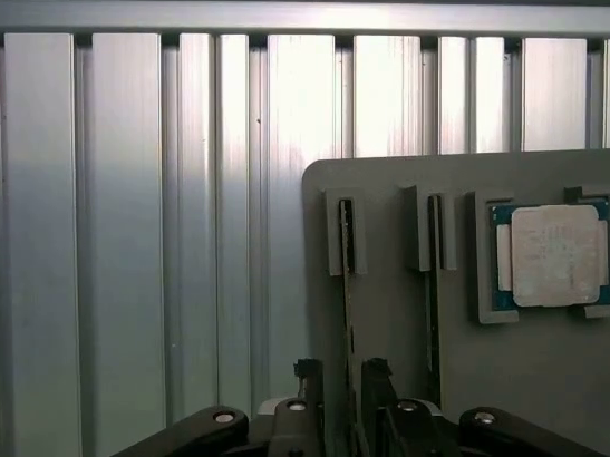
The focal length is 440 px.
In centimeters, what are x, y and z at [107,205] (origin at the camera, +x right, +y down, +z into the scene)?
(-9.0, -1.0, 20.1)

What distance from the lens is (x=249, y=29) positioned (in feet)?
0.664

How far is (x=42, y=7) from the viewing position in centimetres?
20.2

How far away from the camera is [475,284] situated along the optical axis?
189 mm

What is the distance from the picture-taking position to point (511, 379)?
0.197m

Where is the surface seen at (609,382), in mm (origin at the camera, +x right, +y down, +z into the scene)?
(141, 72, 197)

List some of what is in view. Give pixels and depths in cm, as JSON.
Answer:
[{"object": "grey tray", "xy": [405, 349], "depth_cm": 19.6}, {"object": "ram", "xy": [348, 299], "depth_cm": 17.9}]

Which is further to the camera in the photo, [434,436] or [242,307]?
[242,307]

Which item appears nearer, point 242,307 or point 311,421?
point 311,421

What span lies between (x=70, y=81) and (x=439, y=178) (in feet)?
0.568

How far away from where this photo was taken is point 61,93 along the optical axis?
201 mm

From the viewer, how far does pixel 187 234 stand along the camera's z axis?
20.1 centimetres

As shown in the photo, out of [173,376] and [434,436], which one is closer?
[434,436]

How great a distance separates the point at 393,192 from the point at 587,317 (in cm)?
10.1

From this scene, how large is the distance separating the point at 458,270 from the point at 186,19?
168mm

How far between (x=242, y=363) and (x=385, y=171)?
0.110 meters

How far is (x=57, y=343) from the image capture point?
0.201 m

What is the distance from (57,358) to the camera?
0.201 m
